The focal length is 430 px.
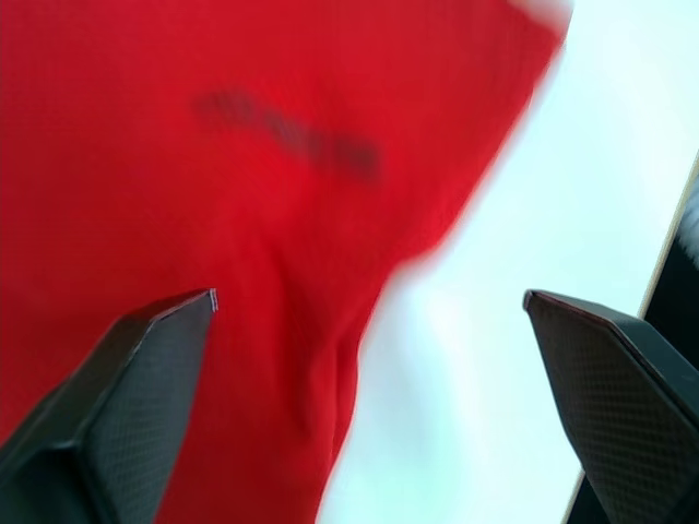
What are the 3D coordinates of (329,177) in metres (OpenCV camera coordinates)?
(-0.006, -0.025, 0.127)

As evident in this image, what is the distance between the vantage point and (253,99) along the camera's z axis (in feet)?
0.418

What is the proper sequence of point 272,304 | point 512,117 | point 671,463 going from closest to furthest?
point 671,463 → point 272,304 → point 512,117

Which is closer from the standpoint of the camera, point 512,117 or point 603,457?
point 603,457

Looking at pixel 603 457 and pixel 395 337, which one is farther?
pixel 395 337

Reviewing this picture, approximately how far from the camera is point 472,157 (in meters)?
0.148

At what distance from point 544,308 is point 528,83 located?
0.108 meters

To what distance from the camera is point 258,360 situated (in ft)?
0.347

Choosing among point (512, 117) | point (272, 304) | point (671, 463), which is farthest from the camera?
point (512, 117)

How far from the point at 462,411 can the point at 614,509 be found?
2.41 inches

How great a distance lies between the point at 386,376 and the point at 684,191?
0.162m

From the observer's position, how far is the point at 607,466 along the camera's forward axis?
7.1 cm

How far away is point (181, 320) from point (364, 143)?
7.8 centimetres

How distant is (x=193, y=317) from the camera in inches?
3.41

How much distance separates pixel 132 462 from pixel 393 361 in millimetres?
77

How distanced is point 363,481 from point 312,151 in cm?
9.5

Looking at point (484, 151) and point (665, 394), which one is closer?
point (665, 394)

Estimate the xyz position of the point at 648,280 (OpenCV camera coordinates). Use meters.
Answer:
(0.119, 0.008, 0.170)

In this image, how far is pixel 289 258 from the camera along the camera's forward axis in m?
0.117

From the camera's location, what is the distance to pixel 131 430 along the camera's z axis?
0.207 ft

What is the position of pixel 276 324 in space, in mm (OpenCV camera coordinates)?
(-19, 17, 111)

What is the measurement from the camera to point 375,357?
12.3cm

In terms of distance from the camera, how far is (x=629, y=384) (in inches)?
2.57
